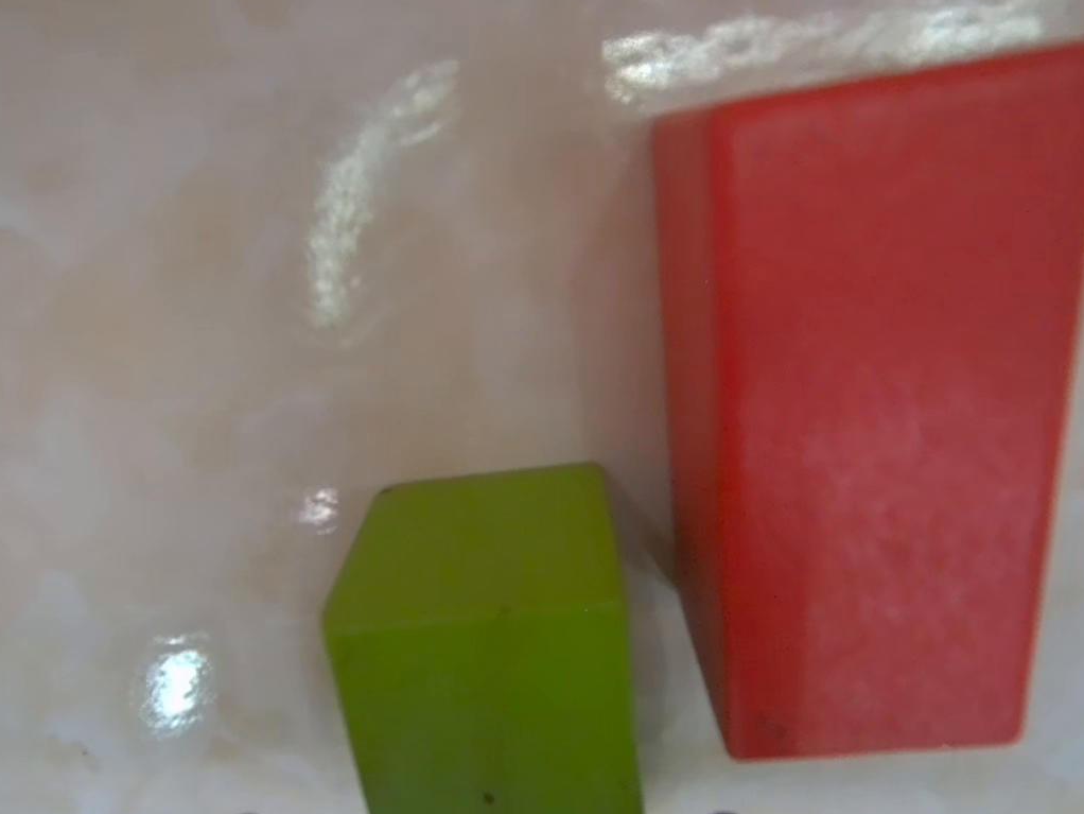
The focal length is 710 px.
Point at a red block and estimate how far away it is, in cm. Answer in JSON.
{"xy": [874, 217], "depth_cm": 5.5}
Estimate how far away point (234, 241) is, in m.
0.086
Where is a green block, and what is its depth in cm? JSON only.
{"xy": [477, 633], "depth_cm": 6.7}
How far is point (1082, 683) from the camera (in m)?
0.101
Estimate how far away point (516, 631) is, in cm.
6.6
